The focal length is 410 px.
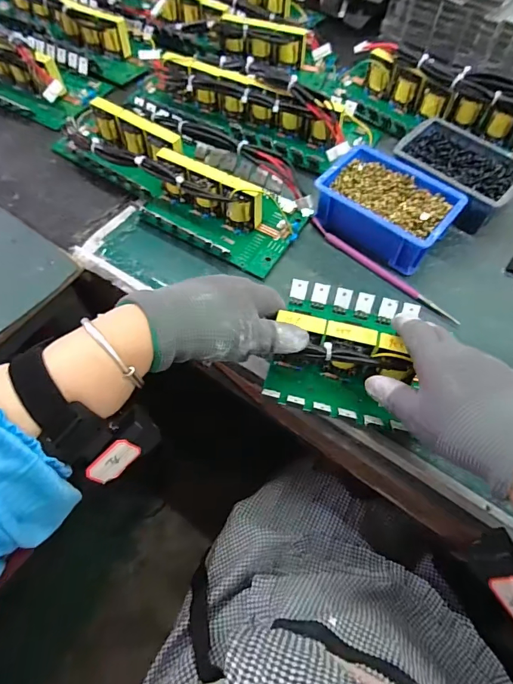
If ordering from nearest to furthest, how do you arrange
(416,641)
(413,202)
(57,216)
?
(416,641) < (413,202) < (57,216)

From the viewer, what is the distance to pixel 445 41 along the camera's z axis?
0.638m

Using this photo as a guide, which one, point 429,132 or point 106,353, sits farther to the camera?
point 429,132

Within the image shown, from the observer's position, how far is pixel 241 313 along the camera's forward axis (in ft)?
0.991

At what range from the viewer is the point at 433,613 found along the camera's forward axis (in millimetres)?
446

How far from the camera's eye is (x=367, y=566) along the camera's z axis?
0.462 metres

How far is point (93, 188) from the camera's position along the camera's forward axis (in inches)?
20.99

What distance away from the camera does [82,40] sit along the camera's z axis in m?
0.685

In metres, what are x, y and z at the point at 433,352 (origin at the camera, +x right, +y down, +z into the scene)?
(0.129, 0.008, 0.300)

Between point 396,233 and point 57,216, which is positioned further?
point 57,216

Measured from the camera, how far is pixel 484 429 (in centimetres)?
24.9

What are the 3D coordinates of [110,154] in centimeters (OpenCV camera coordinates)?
(-17.5, -22.4, 49.0)

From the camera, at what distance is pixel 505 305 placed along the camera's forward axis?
0.457 meters

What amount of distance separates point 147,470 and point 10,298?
0.712 meters

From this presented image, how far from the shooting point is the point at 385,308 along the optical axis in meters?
0.420

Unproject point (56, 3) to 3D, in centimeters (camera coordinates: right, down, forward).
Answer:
(-30.9, -52.3, 63.5)

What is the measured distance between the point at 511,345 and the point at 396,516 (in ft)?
0.782

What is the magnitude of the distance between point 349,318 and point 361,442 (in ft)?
0.425

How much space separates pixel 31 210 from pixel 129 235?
136mm

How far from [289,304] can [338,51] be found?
21.16 inches

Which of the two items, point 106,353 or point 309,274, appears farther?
point 309,274

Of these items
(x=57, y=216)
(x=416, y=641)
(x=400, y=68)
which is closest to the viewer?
(x=416, y=641)

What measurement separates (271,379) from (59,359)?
0.198 metres
